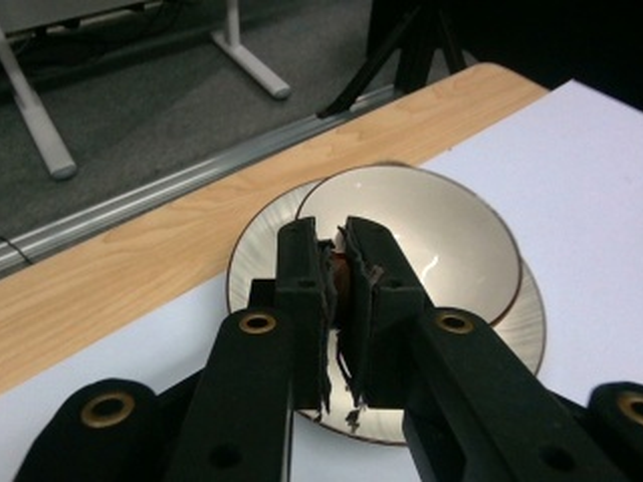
Q1. Of the two, the spot at pixel (597, 296) and the spot at pixel (47, 215), which is closest to the camera?
A1. spot at pixel (597, 296)

Q2. what depth is the spot at pixel (171, 131) at
(in centimetres) Just the number.
A2. 134.5

Q3. Range to the spot at pixel (324, 462) in centimetres? Just the number.
A3. 22.1

Q4. Which has the larger depth value, the spot at pixel (238, 384) or the spot at pixel (1, 414)?
A4. spot at pixel (1, 414)

Q5. Depth to the spot at pixel (601, 428), please. (in centimetres) Just the number.
A5. 5.9

Q6. Please estimate how far the spot at pixel (1, 414) lies from the spot at pixel (171, 131). (in centimetres) Just the number.
A6. 124.6

Q7. Straight-line distance, the spot at pixel (238, 384) to the spot at pixel (47, 215) in centimetres? Just the number.
A7. 125.7

